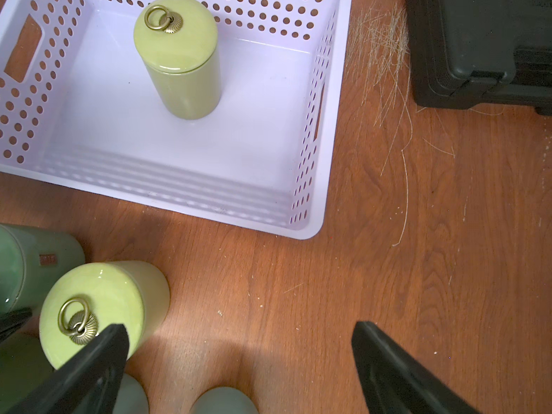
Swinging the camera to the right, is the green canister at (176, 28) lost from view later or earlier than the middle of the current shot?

earlier

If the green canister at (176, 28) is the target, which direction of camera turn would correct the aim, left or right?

left

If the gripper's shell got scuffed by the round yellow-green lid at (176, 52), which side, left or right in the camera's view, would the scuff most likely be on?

left

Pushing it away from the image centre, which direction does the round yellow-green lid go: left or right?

left

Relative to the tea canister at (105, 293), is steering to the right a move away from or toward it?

away from

